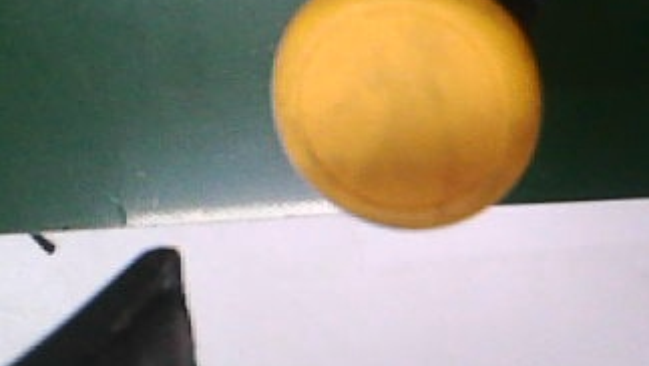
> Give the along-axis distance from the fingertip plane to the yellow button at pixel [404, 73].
3.4 centimeters
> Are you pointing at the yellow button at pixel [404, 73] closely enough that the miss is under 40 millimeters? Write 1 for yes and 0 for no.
1
